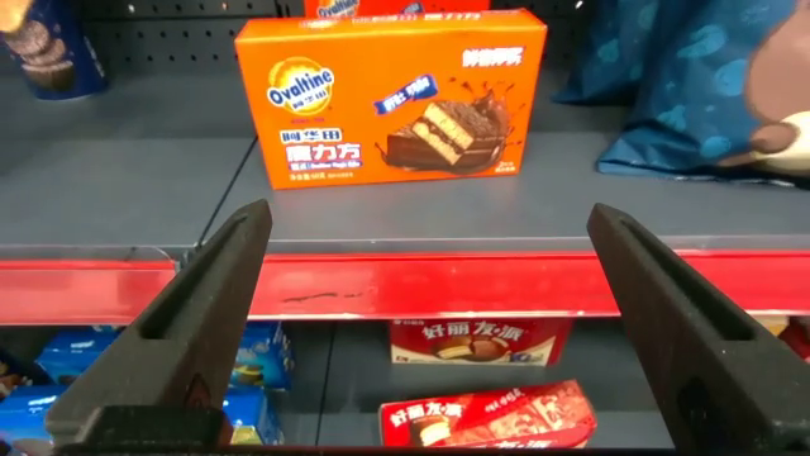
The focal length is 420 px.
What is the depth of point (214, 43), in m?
0.502
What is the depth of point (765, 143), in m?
0.281
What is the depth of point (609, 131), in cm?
39.2
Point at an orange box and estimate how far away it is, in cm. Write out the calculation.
Position in the image: (392, 95)
Endpoints: (249, 104), (532, 94)
Span in the image = √((532 − 249)² + (104 − 94)²) = 283 px
Physical span ≈ 19.8 cm
Distance = focal length × physical span ÷ span in the image = 420 × 19.8 ÷ 283 = 29.4 cm
